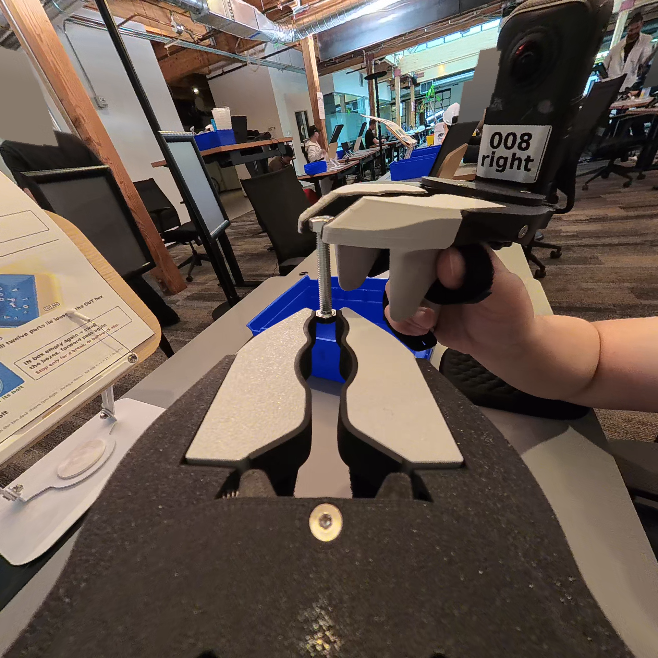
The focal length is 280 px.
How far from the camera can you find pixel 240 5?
12.647 ft

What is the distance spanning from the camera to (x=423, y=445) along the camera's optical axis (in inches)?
2.65

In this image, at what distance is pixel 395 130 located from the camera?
2025 mm

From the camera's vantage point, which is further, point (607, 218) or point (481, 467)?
point (607, 218)

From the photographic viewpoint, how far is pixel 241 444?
6.6 cm

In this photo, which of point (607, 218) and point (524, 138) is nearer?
point (524, 138)

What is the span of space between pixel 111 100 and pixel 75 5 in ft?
5.709

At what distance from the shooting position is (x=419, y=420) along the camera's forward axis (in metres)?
0.073

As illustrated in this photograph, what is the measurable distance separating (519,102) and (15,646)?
25.4cm

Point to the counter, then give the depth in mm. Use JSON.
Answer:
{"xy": [213, 352], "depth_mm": 617}

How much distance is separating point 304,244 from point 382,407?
5.182 feet

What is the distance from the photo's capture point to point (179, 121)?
193.27 inches

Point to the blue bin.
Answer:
[284,313]

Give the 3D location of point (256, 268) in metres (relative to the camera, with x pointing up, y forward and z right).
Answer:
(0.710, 3.239, -0.846)

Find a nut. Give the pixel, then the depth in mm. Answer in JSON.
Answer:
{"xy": [325, 313], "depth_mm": 130}

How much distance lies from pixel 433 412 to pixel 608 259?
282.4cm

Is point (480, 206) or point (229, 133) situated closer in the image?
point (480, 206)

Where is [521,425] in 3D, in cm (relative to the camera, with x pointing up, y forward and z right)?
(-12.5, 35.6, 24.9)

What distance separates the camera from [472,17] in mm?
4798

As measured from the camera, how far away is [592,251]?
215.6cm
